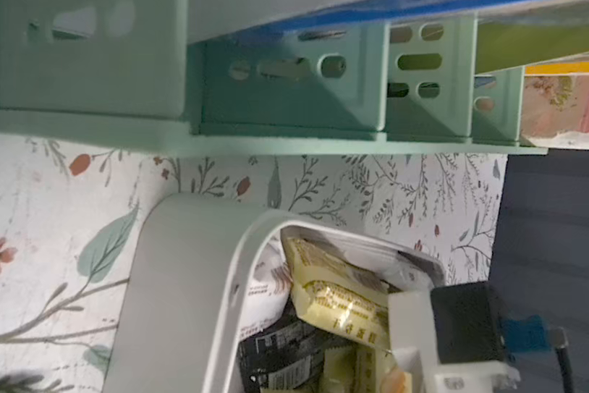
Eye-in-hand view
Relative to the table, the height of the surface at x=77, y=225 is 0.000 metres.
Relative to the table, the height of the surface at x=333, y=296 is 0.047 metres.
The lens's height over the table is 0.161 metres.
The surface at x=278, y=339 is 0.016 metres above the table.
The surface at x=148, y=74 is 0.080 metres above the table.
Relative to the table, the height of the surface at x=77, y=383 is 0.000 metres.
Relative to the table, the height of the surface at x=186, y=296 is 0.034 metres.
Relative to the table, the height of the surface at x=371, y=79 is 0.084 metres.
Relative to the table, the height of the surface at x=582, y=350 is 0.090 metres.
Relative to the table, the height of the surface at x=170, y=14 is 0.086 metres.
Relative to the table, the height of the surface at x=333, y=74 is 0.067 metres.
